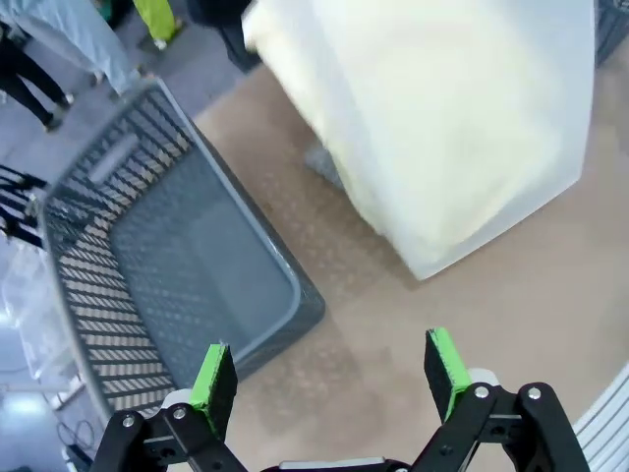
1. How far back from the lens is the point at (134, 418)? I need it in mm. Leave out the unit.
90
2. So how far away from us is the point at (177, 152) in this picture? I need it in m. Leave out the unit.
0.438
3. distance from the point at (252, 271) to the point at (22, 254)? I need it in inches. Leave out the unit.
85.5
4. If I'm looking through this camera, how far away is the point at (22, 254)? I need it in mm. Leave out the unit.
1689
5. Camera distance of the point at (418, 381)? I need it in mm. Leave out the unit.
316
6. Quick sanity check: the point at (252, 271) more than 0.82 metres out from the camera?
Nope.
